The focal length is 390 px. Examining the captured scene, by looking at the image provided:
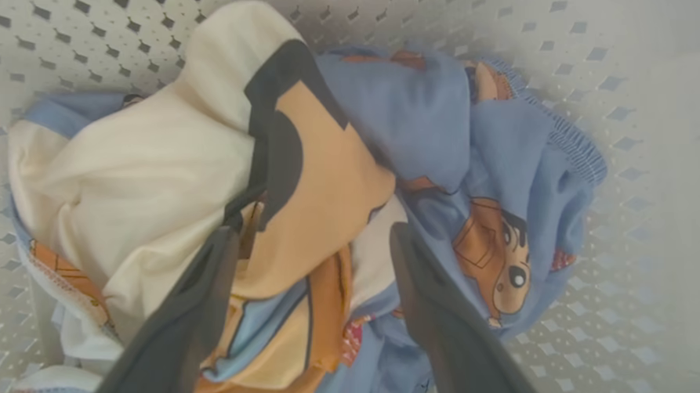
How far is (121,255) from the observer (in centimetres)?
16.6

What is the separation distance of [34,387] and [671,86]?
27.1 centimetres

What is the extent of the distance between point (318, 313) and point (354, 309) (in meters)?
0.018

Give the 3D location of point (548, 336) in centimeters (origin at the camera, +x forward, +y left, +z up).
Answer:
(20.1, -9.6, -6.8)

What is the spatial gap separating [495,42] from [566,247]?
0.091 m

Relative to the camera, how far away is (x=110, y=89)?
0.482 ft

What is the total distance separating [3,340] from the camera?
149mm

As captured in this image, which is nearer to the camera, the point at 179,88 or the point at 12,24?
the point at 12,24

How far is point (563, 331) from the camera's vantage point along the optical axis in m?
0.194

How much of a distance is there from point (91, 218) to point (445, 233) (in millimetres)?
152

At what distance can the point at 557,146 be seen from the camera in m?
0.162

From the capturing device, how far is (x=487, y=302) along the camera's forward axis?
0.536ft

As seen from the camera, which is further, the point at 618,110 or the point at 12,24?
the point at 618,110

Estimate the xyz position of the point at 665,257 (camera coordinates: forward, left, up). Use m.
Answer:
(0.149, -0.116, -0.022)

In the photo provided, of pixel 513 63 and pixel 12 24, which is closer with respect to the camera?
pixel 12 24

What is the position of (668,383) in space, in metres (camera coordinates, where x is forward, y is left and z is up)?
(0.152, -0.117, -0.069)

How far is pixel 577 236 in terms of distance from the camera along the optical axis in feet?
0.569

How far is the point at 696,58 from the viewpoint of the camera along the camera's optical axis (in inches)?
4.91

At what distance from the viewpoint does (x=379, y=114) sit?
0.139 metres

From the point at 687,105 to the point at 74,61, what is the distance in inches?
8.20

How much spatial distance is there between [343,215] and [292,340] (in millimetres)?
45
